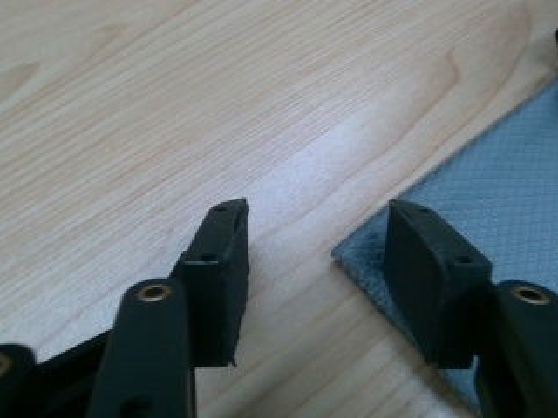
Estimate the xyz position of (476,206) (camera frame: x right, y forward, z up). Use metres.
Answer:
(0.055, 0.105, 0.001)

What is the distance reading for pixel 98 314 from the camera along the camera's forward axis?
10.4 cm

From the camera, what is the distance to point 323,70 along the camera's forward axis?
5.78 inches

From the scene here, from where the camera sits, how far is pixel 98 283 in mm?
108

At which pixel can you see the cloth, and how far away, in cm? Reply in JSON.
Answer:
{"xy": [539, 209], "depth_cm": 11.9}

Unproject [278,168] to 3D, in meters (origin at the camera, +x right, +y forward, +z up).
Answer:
(0.000, 0.126, 0.014)

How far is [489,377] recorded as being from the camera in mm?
66

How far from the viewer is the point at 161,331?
0.058 metres

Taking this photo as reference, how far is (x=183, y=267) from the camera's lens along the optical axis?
7.0 cm

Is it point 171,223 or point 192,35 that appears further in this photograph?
point 192,35

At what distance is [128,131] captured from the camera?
13.2 cm

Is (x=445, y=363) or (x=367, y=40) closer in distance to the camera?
(x=445, y=363)

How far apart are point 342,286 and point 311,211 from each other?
2.5 centimetres

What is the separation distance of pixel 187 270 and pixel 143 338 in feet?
0.052

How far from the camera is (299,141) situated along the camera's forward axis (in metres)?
0.131

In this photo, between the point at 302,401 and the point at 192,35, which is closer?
the point at 302,401

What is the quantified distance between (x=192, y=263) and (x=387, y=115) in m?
0.098

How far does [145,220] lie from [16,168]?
4.9 centimetres
